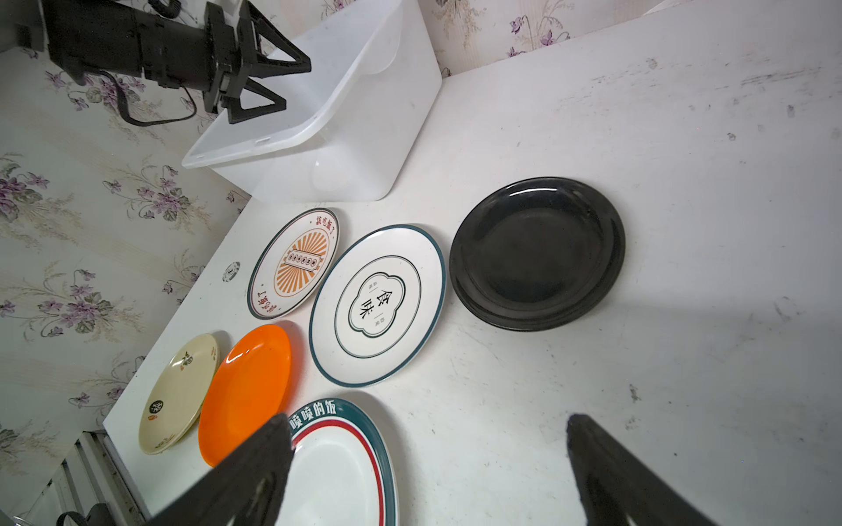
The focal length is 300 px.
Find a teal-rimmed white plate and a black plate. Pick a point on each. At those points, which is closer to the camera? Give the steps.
Teal-rimmed white plate: at (381, 294), depth ≈ 33.8 cm
Black plate: at (539, 242), depth ≈ 28.0 cm
Comparison: 28.0 < 33.8
Closer to the camera: black plate
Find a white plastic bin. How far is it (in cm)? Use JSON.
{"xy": [326, 150], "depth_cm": 34.8}
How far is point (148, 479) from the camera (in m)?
0.386
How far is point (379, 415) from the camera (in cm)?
27.4
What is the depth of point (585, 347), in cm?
22.3
